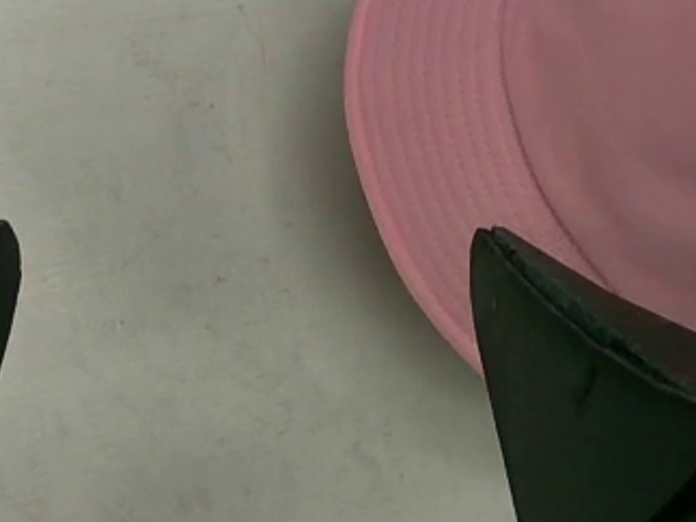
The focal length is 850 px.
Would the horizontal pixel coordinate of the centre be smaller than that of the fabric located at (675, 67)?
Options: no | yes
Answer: yes
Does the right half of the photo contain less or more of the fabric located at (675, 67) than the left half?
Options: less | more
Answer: more
